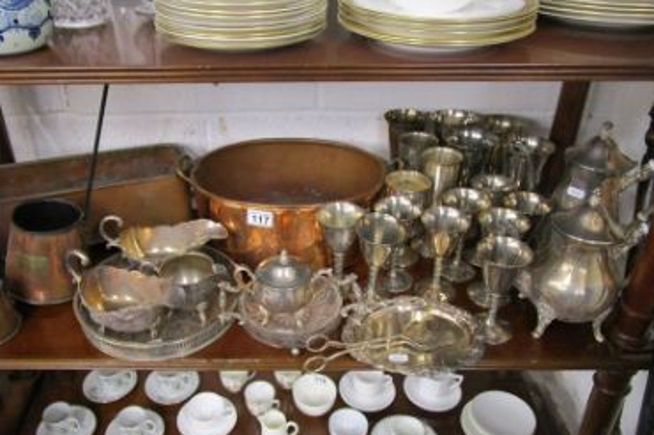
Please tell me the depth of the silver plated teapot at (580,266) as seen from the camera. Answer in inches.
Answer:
52 in
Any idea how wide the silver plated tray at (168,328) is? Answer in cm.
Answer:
23 cm
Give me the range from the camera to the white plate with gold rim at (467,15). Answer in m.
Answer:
1.20 m
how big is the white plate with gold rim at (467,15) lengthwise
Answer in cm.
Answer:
27 cm
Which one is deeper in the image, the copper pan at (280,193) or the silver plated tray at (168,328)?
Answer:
the copper pan
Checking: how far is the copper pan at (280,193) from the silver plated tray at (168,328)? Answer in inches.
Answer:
16 in
